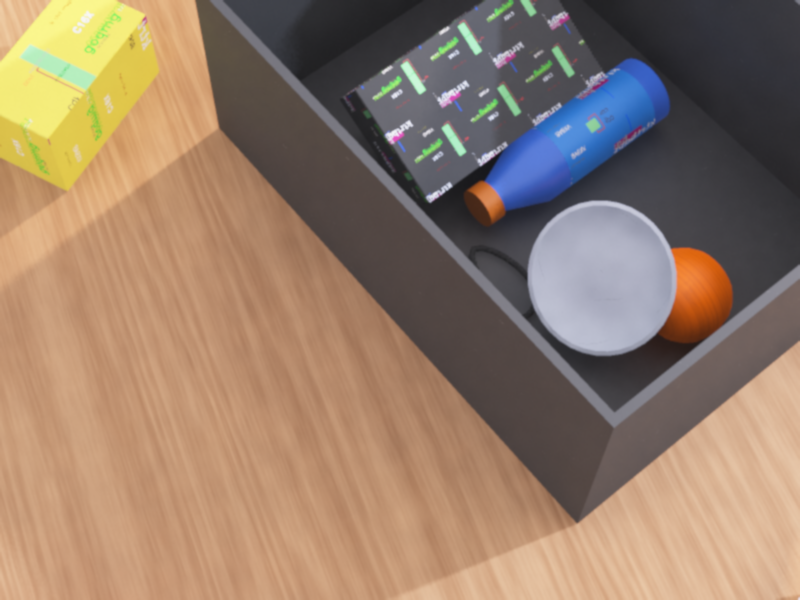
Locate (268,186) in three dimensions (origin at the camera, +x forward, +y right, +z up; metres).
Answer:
(1.054, -0.097, 0.084)

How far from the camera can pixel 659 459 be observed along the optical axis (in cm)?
96.0

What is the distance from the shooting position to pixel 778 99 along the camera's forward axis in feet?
3.278

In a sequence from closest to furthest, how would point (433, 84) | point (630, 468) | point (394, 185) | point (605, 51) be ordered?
point (394, 185), point (630, 468), point (433, 84), point (605, 51)

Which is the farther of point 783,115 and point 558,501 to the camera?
point 783,115

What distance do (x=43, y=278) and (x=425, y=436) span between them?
0.973 feet

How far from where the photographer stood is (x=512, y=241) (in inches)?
40.62

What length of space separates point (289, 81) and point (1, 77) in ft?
0.804

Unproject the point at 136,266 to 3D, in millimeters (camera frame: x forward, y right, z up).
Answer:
(1023, -189, 24)

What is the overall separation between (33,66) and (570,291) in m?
0.411

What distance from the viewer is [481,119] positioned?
1.006 metres

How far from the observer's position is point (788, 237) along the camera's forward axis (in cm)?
103.5

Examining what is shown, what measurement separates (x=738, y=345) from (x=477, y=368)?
16.6 centimetres

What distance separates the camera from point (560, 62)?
1026mm

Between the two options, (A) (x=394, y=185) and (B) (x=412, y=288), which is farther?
(B) (x=412, y=288)

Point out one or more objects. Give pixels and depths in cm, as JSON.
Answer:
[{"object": "box", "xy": [471, 91], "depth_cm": 100.4}]

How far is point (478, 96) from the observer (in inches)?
39.58

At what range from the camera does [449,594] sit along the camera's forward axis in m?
0.918
